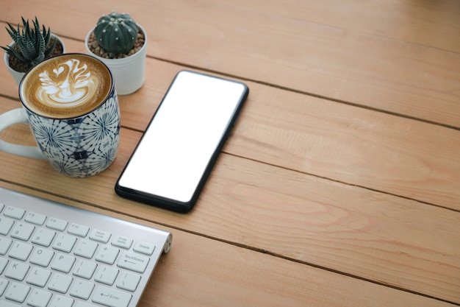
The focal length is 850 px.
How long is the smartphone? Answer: roughly 5.8 inches
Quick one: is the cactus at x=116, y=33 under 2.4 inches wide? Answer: yep
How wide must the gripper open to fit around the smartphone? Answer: roughly 3.0 inches
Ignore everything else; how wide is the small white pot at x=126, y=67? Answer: roughly 2.3 inches
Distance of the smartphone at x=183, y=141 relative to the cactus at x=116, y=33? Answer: roughly 5.0 inches
